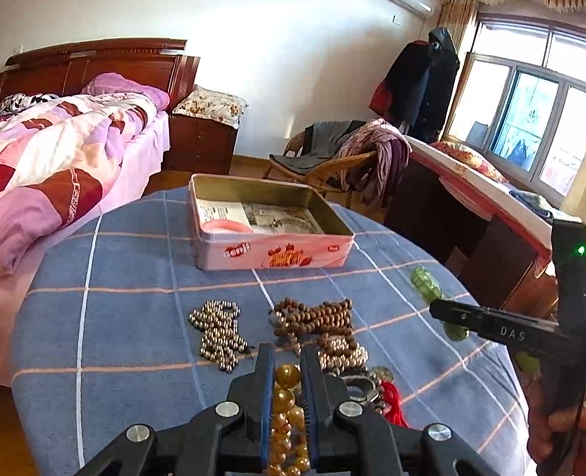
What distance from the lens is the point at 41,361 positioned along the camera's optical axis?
0.142 metres

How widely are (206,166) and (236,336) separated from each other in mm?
2155

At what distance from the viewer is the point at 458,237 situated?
5.775 ft

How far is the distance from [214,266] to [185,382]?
0.144 meters

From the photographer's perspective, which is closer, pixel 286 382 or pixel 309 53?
pixel 286 382

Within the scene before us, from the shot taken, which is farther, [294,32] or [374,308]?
[294,32]

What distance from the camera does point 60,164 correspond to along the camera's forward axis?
598mm

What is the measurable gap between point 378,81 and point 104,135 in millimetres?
2566

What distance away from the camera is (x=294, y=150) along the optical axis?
1676mm

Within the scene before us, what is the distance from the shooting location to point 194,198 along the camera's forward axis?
33.6 centimetres

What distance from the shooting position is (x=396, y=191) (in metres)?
1.797

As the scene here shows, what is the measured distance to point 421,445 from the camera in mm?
58

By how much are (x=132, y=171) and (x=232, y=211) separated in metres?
0.922

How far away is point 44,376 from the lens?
0.133 m

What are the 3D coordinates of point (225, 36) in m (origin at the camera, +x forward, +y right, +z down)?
(1.967, -0.540, -1.719)

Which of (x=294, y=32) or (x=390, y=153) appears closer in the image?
(x=390, y=153)

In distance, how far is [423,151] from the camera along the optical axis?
4.960ft

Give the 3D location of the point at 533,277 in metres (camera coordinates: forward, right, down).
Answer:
(0.921, 1.030, 0.125)

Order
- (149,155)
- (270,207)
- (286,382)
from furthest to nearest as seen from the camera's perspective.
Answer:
(149,155) → (270,207) → (286,382)

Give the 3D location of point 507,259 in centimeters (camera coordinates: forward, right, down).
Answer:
(101.2, 92.8, 5.6)

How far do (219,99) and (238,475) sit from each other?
232.9 cm

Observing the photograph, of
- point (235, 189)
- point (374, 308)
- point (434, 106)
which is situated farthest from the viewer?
point (434, 106)

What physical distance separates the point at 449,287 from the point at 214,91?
228.7cm
